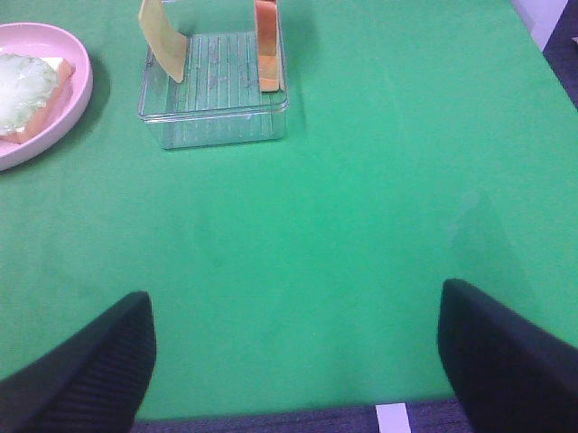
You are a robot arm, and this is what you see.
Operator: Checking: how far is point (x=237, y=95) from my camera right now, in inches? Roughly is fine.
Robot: It's roughly 19 inches from the lens.
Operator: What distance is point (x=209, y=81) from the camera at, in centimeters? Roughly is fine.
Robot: Around 49 centimeters.
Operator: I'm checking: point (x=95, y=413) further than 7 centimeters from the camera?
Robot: yep
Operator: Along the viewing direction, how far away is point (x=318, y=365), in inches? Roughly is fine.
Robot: I'd say 13 inches.
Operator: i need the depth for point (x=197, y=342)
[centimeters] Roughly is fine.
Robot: Point (x=197, y=342) sits about 33 centimeters away.
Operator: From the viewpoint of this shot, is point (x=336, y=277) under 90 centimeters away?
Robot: yep
